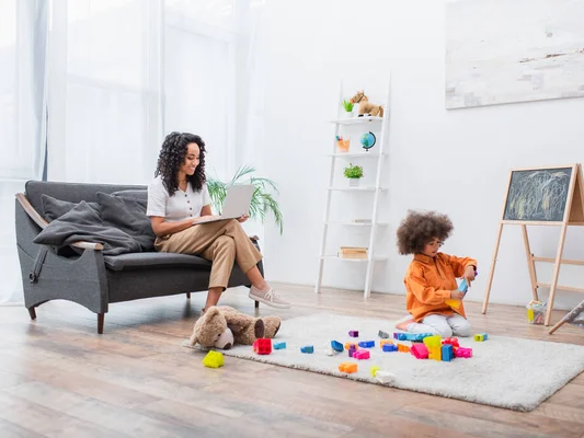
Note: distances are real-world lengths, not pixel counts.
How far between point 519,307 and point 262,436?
293 centimetres

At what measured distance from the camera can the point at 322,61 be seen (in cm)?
517

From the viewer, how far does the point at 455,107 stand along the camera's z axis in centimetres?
442

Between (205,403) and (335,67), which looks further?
(335,67)

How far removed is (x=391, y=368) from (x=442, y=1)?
3.18 m

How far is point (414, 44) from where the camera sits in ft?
15.2

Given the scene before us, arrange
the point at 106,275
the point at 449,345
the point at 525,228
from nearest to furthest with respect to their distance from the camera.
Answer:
the point at 449,345, the point at 106,275, the point at 525,228

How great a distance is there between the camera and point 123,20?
14.9 ft

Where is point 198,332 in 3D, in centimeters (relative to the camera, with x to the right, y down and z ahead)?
(-38, 47, 255)

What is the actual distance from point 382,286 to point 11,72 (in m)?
3.01

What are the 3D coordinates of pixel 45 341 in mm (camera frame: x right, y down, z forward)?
(-1134, 562, 2853)

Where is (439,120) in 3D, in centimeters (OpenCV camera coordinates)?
(109, -72, 452)

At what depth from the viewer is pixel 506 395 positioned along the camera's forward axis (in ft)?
6.26

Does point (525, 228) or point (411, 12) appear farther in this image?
point (411, 12)

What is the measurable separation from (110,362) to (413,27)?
3.42 m

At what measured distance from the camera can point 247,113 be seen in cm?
557

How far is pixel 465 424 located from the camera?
1692mm

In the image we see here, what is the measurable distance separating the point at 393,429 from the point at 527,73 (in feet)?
10.5

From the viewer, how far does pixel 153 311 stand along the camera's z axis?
3781mm

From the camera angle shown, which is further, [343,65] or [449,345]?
[343,65]

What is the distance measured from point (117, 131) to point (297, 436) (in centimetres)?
342

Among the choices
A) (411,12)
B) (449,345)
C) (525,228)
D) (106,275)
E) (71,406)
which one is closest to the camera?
(71,406)

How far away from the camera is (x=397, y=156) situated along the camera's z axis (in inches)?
187
